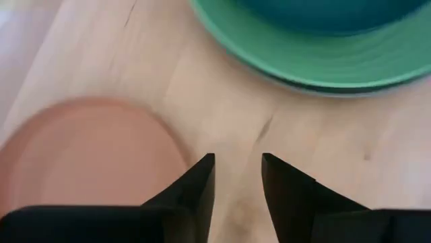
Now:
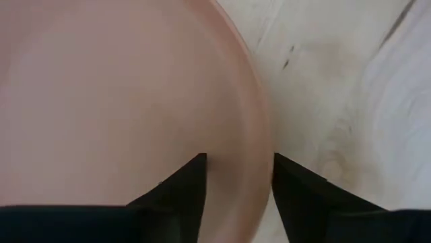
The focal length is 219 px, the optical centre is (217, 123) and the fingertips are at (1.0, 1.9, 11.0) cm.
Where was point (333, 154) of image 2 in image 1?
[238, 203]
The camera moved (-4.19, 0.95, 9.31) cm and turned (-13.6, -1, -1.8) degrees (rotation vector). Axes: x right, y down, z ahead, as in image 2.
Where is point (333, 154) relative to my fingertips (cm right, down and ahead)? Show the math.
Same point in image 1: (238, 203)
Lens distortion: small
Corrected for the turn = (238, 203) rotated by (13.6, 1, 1.8) degrees = (239, 149)
Shift in x = 239 - 333 = -94 px
Pixels from centre = 239 - 217 = 22 px
Depth = (focal length * move right - pixels from centre * move ahead) / shift = (219 * (-4.19) - 22 * 9.31) / (-94) = (-917.61 - 204.82) / (-94) = -1122.43 / (-94) = 11.9 cm
Right of the camera = (x - centre x) * depth / focal length = (333 - 217) * 11.9 / 219 = 6.3 cm
Down from the camera = (y - centre y) * depth / focal length = (154 - 123) * 11.9 / 219 = 1.7 cm
Offset = (right, down, depth) - fingertips = (6.3, 1.7, 11.9) - (1.0, 1.9, 11.0) = (5.3, -0.2, 0.9) cm
Is that point where the fingertips would close? no
